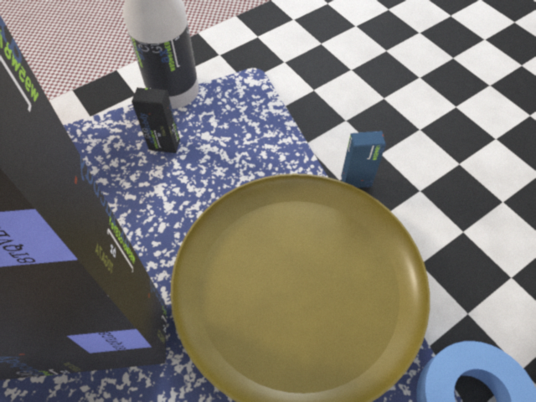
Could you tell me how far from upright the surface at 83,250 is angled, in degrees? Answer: 0 deg
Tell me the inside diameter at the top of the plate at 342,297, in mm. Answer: 165 mm
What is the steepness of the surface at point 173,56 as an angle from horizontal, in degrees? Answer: 90 deg
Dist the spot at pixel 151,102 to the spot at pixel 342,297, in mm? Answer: 190 mm
